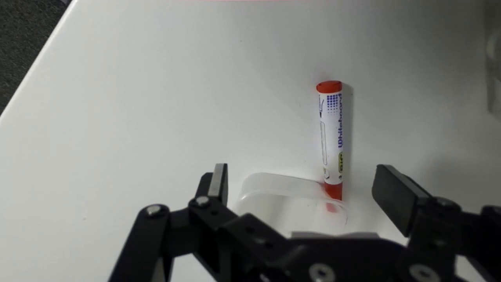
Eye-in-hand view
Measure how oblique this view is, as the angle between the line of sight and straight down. approximately 24°
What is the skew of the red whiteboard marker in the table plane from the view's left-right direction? approximately 81°
